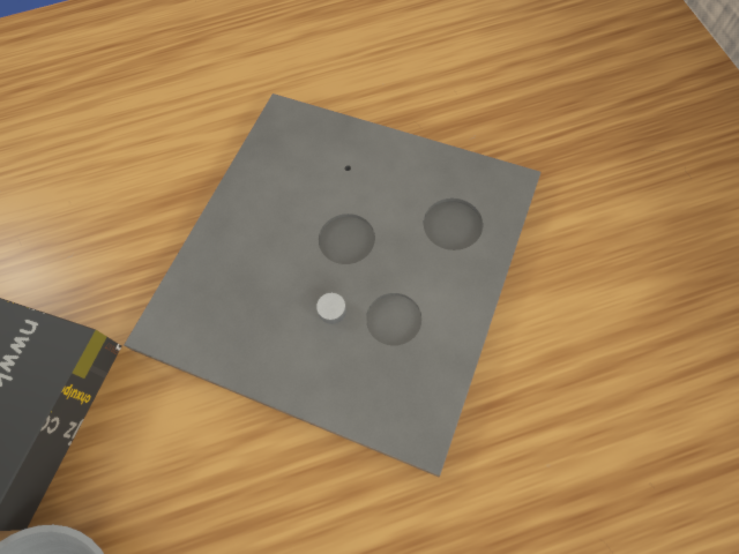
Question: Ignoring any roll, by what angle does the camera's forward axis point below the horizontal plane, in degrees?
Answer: approx. 66 deg

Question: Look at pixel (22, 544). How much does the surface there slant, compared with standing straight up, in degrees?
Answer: approx. 26 deg

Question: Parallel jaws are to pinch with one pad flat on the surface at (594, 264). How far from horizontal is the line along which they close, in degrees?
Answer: approx. 90 deg

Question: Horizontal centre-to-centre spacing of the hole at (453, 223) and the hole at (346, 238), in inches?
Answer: approx. 3 inches

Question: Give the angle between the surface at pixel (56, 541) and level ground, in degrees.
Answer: approx. 58 deg

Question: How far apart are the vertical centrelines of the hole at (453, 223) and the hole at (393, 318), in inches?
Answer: approx. 3 inches

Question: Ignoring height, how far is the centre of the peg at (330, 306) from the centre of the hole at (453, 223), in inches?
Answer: approx. 4 inches

